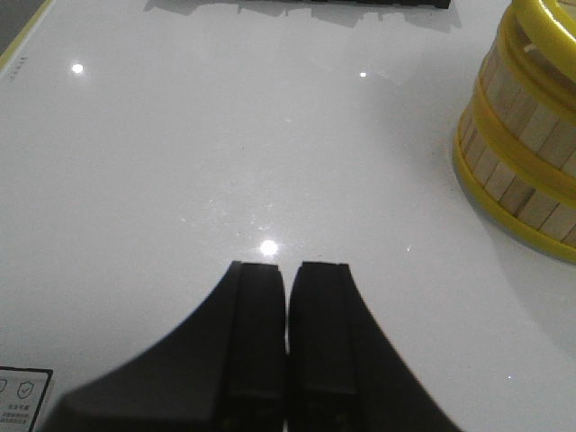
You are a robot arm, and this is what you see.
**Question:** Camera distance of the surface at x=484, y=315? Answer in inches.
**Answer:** 12.9 in

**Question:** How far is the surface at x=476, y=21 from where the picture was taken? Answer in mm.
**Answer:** 576 mm

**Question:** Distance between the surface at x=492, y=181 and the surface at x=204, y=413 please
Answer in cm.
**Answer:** 35.5 cm

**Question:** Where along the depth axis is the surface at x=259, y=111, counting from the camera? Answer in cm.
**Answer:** 46.4 cm

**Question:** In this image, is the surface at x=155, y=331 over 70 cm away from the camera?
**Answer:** no

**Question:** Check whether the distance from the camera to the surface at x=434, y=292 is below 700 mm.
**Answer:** yes

